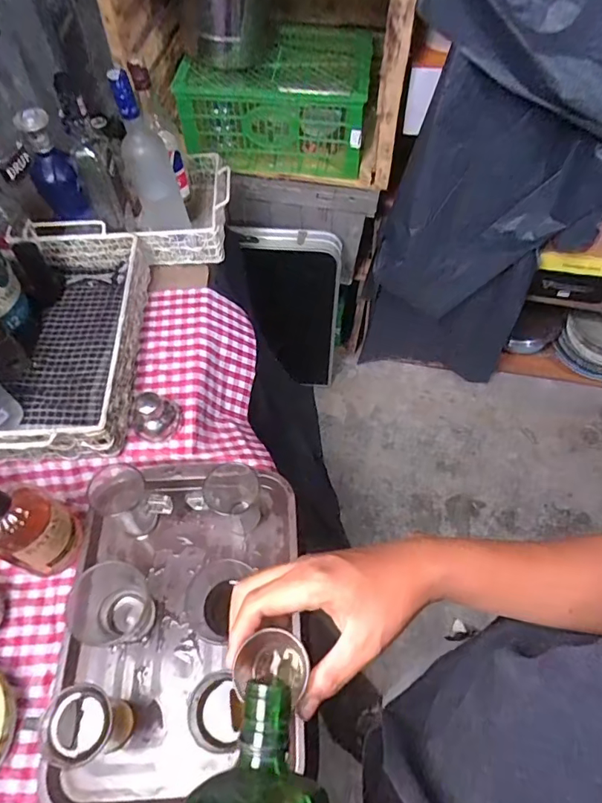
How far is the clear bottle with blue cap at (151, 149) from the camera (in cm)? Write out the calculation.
Opposite edges: (122, 68), (165, 231)
Real size ≈ 28.2 cm
Size in pixels = √((165 - 122)² + (231 - 68)²) = 169 px
Focal length ≈ 500 px
Depth = focal length · real size / size in pixels = 500 · 28.2 / 169 = 83.4 cm
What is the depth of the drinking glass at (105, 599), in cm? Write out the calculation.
Opposite edges: (66, 606), (155, 606)
Real size ≈ 11.4 cm
Size in pixels = 155 - 66 = 89 px
Depth = focal length · real size / size in pixels = 500 · 11.4 / 89 = 64.0 cm
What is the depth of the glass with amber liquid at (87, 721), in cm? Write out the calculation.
Opposite edges: (40, 725), (134, 725)
Real size ≈ 10.3 cm
Size in pixels = 134 - 40 = 94 px
Depth = focal length · real size / size in pixels = 500 · 10.3 / 94 = 54.8 cm
